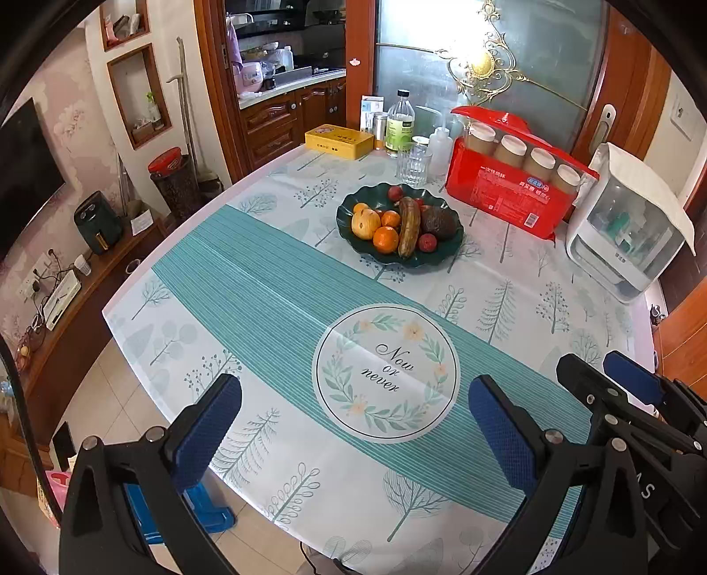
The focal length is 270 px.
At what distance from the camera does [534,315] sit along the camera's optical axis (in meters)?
0.404

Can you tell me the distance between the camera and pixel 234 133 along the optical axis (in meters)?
1.104

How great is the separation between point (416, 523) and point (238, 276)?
0.462 m

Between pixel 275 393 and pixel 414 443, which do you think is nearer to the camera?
pixel 414 443

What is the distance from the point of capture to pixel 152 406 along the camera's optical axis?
36.67 inches

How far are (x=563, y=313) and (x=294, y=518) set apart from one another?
0.554 meters

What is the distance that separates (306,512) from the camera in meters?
0.250

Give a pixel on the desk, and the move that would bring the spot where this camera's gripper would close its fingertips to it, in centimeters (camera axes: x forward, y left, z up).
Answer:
[274,274], offset (31.3, 13.0, 7.7)

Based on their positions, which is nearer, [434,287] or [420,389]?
[420,389]

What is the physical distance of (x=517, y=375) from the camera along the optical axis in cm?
34.6

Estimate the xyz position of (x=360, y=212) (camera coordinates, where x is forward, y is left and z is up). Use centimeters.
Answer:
(45.2, -1.5, 15.0)

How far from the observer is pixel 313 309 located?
1.336 feet

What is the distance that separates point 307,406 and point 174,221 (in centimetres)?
155.7

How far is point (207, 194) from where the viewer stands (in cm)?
142.0

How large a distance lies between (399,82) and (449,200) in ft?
1.362

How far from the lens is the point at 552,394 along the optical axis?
32.3 cm

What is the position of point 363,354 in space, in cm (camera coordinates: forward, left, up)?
(36.9, -1.6, -7.5)

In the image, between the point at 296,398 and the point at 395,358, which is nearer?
the point at 296,398
